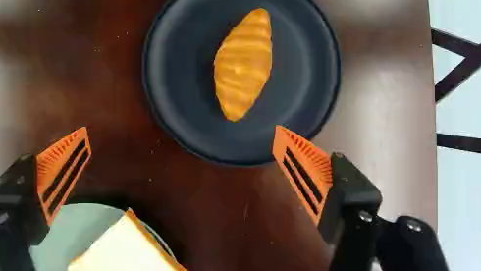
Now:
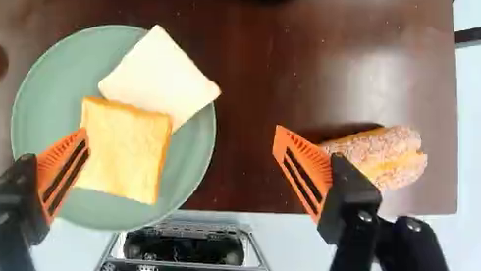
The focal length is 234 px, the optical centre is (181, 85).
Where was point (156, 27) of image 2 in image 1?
[123, 216]
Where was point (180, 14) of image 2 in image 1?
[152, 179]
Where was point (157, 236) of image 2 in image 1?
out of view
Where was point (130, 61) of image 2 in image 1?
[97, 248]
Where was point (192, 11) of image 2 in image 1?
[165, 175]
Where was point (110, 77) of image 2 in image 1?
[78, 264]
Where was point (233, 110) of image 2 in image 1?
out of view
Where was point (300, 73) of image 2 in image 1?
[278, 240]
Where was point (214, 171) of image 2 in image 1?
out of view
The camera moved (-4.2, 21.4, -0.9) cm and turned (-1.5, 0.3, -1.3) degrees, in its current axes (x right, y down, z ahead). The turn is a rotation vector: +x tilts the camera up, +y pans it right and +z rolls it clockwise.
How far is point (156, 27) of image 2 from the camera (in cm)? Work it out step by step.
Match in image 1: (123, 216)
Lens distortion: small
Without the rotation = (123, 216) rotated by (1.5, -0.3, 1.3) degrees = (120, 207)
Disparity in y = 207 - 27 = 180 px
Pixels from centre = 207 - 85 = 122 px
Depth = (focal length * move down - pixels from centre * move ahead) / disparity = (234 * 21.4 - 122 * (-0.9)) / 180 = (5007.6 - (-109.8)) / 180 = 5117.4 / 180 = 28.4 cm
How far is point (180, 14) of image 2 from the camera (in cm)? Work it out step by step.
Match in image 1: (152, 179)
Lens distortion: small
Without the rotation = (152, 179) rotated by (1.5, -0.3, 1.3) degrees = (149, 171)
Disparity in y = 171 - 14 = 157 px
Pixels from centre = 171 - 85 = 86 px
Depth = (focal length * move down - pixels from centre * move ahead) / disparity = (234 * 21.4 - 86 * (-0.9)) / 157 = (5007.6 - (-77.4)) / 157 = 5085 / 157 = 32.4 cm
